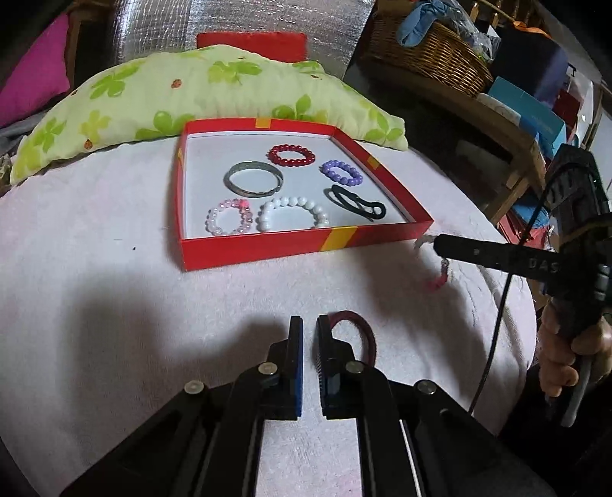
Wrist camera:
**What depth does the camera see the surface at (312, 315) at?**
16.5 centimeters

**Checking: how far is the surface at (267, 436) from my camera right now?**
10.8 centimeters

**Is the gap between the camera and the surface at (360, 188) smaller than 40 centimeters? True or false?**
True

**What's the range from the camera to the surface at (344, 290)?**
18.6 centimeters

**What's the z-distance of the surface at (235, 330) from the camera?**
14.5 centimeters

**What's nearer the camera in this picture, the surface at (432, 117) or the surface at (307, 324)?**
The surface at (307, 324)

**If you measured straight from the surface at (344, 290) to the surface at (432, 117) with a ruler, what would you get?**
105.3 centimeters

